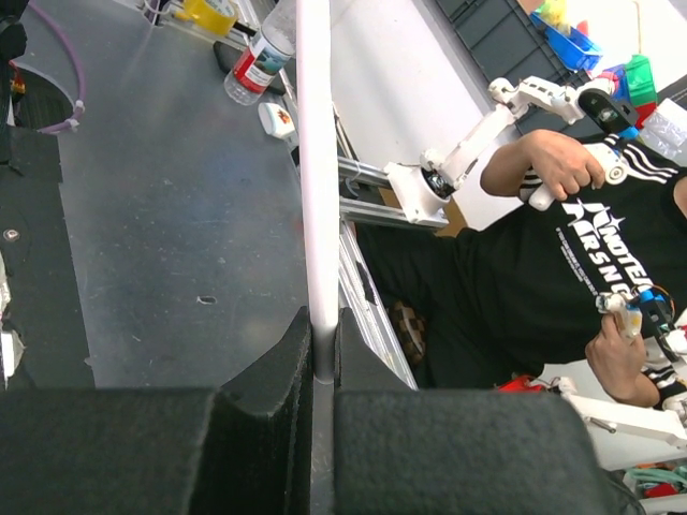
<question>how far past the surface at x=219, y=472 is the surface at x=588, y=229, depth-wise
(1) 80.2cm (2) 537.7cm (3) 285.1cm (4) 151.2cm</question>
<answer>1</answer>
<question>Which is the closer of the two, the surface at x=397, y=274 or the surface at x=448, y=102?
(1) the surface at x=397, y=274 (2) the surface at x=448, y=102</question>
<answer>1</answer>
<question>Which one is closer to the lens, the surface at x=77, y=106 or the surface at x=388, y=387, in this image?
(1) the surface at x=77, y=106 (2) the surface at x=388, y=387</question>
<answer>2</answer>
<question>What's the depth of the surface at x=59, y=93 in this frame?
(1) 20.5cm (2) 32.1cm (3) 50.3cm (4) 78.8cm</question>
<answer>3</answer>
